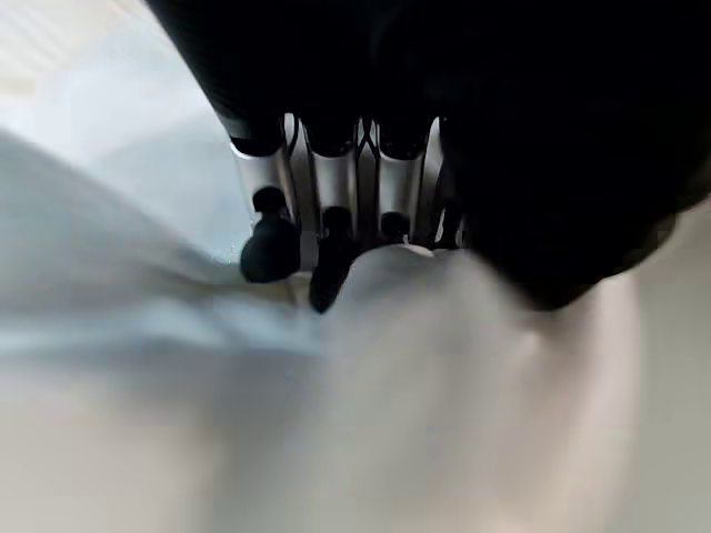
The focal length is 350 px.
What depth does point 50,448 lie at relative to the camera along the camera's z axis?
11.2cm

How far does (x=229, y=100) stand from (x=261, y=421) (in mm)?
95

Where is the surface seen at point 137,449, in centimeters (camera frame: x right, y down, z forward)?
(-7.4, 5.3, 11.4)

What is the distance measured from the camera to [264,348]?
0.129m

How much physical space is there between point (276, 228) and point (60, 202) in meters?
0.116

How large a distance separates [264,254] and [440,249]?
0.060m

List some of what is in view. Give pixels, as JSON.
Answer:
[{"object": "white cloth", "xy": [422, 332]}]

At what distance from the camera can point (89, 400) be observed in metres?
0.122

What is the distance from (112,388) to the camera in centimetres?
12.5

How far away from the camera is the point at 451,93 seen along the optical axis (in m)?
0.065

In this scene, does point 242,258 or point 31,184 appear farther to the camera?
point 31,184

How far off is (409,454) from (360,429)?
0.078ft

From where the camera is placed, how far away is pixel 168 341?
134 millimetres

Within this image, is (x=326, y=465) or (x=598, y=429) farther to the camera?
(x=598, y=429)

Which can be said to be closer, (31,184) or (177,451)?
(177,451)

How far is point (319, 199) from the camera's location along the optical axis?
0.398ft

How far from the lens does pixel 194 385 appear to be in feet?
0.412

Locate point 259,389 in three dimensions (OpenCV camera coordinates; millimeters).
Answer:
(-36, 36, 121)
